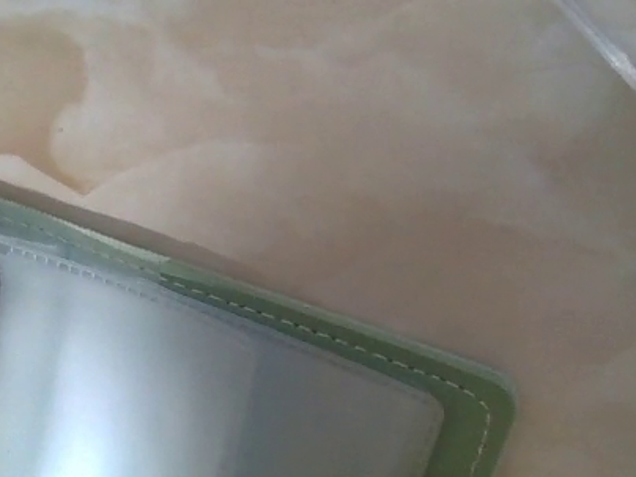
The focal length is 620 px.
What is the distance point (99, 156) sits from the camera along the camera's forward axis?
104mm

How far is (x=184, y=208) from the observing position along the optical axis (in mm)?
101

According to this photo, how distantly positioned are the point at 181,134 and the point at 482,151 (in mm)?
46

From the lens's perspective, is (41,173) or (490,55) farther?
(41,173)

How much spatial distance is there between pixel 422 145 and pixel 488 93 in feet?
0.036

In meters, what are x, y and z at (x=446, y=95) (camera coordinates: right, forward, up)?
(0.018, 0.089, 0.020)

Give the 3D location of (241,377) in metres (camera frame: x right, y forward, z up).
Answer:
(-0.012, 0.098, -0.022)

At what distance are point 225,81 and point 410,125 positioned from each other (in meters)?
0.029

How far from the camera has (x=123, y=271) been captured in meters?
0.101

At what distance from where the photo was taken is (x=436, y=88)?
8.9 centimetres

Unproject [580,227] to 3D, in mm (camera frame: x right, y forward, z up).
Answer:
(35, 85, 1)

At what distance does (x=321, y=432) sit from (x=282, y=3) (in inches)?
2.58

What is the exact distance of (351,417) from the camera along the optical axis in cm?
9.5

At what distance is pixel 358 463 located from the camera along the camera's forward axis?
96 millimetres

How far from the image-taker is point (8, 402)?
0.347ft

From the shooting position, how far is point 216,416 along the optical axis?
9.9cm

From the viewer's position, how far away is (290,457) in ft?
0.320

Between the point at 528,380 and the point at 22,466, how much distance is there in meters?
0.088
